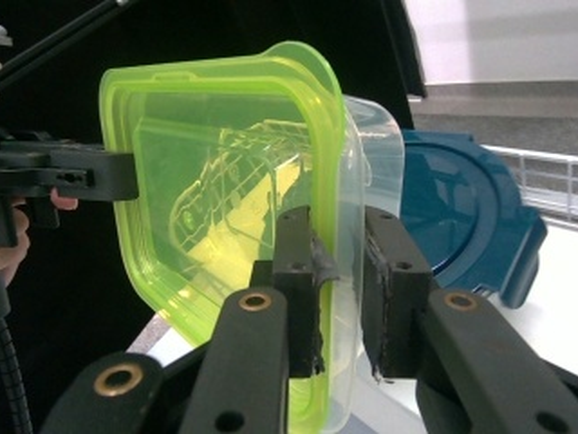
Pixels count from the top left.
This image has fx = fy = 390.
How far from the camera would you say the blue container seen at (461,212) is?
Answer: 20.0 cm
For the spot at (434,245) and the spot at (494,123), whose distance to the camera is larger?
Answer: the spot at (494,123)
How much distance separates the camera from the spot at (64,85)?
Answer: 102.4 cm
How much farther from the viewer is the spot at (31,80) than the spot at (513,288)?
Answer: 80.1 cm
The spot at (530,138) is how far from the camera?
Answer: 146.1 cm
